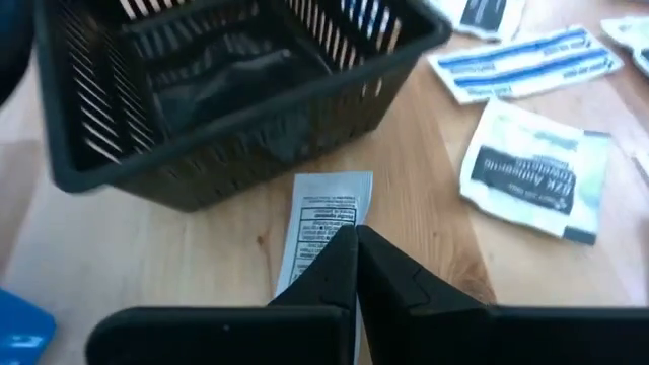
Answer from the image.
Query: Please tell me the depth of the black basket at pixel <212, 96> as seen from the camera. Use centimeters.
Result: 15.6 centimeters
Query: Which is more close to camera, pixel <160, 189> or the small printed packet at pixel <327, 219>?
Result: pixel <160, 189>
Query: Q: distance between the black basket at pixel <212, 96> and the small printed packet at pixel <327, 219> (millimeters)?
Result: 83 millimeters
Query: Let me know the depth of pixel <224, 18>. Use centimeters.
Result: 18.4 centimeters
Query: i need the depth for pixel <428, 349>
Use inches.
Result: 1.9 inches
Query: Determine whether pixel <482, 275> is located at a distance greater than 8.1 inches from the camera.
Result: nope
